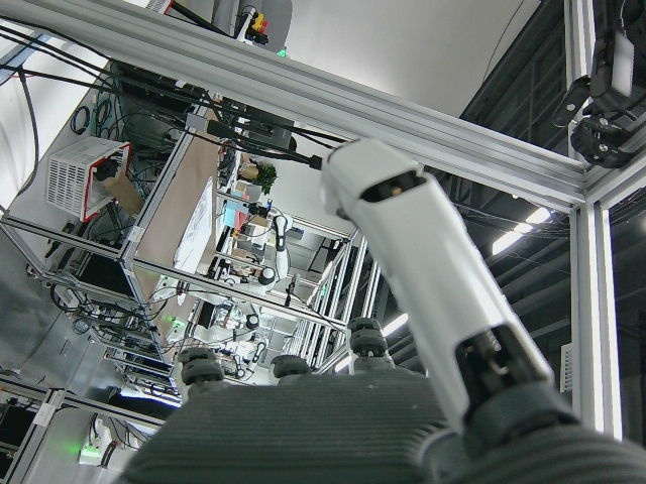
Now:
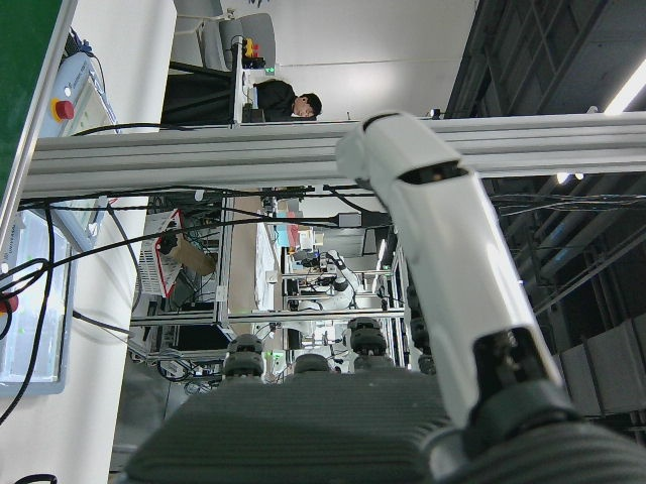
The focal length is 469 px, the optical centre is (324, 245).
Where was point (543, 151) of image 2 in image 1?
[387, 126]
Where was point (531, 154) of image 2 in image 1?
[375, 124]
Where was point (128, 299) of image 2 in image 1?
[18, 180]
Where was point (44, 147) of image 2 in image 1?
out of view
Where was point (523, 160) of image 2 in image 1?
[366, 126]
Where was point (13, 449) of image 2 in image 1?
out of view
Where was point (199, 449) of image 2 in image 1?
on the gripper
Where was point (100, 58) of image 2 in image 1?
out of view
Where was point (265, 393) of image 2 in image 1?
on the gripper
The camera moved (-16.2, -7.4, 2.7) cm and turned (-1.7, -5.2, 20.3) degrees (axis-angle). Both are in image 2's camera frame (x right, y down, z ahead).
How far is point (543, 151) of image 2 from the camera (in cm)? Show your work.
Match in image 1: (387, 126)
Lens distortion: small
Corrected for the turn = (387, 126) rotated by (1.7, 5.2, -20.3) degrees = (382, 87)
Disparity in x = 382 - 543 = -161 px
Pixels from centre = 382 - 324 = 58 px
Depth = (focal length * move right - pixels from centre * move ahead) / disparity = (469 * (-16.2) - 58 * 2.7) / (-161) = (-7597.8 - 156.6) / (-161) = -7754.4 / (-161) = 48.2 cm
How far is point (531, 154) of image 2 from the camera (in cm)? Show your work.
Match in image 1: (375, 124)
Lens distortion: small
Corrected for the turn = (375, 124) rotated by (1.7, 5.2, -20.3) degrees = (370, 90)
Disparity in x = 370 - 531 = -161 px
Pixels from centre = 370 - 324 = 46 px
Depth = (focal length * move right - pixels from centre * move ahead) / disparity = (469 * (-16.2) - 46 * 2.7) / (-161) = (-7597.8 - 124.2) / (-161) = -7722 / (-161) = 48.0 cm
